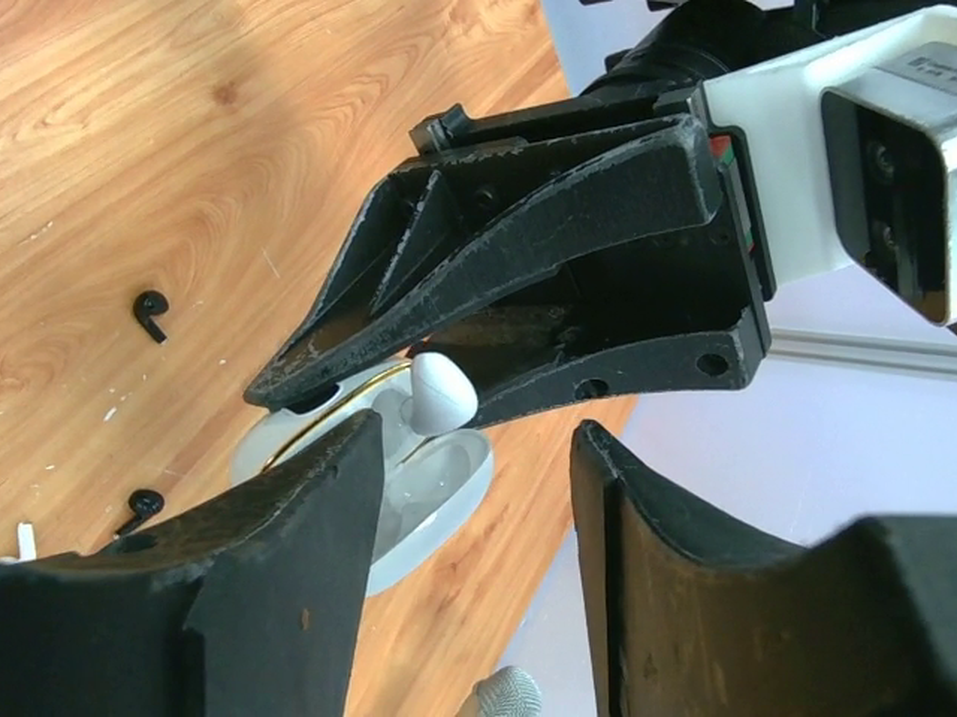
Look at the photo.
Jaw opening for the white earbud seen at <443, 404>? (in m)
0.017 m
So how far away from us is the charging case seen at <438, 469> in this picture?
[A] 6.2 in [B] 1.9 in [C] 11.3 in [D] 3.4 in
A
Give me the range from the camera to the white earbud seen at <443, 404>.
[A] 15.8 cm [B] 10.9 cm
A
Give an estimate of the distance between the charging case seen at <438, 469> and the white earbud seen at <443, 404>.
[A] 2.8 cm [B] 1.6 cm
B
